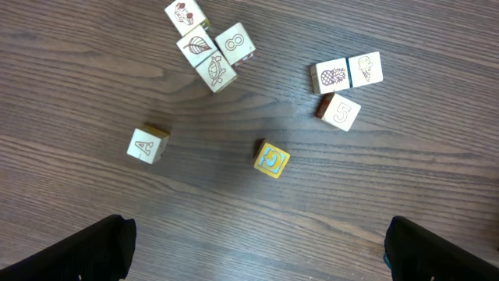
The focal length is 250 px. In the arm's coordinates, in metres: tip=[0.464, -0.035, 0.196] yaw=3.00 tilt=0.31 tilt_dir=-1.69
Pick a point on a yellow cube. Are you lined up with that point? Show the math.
Yellow cube: pixel (273, 157)
Spot straight below the gripper: (251, 144)
Offset right in the image ≈ 0.023 m
Offset up in the image ≈ -0.009 m
Image right, in the arm's axes = (cos(yaw), sin(yaw)) = (cos(3.00), sin(3.00)) = (-0.990, 0.141)
Image up, in the arm's axes = (-sin(yaw), cos(yaw)) = (-0.141, -0.990)
Move = offset right * image right + offset up * image up = 0.023 * (-0.990, 0.141) + (-0.009) * (-0.141, -0.990) = (-0.022, 0.012) m
New position = tip + move = (0.464, -0.035) + (-0.022, 0.012) = (0.442, -0.023) m
Length of the move = sqrt((-0.022)^2 + 0.012^2) = 0.025 m
Lined up (within 0.02 m)? 0.025 >= 0.02, so no
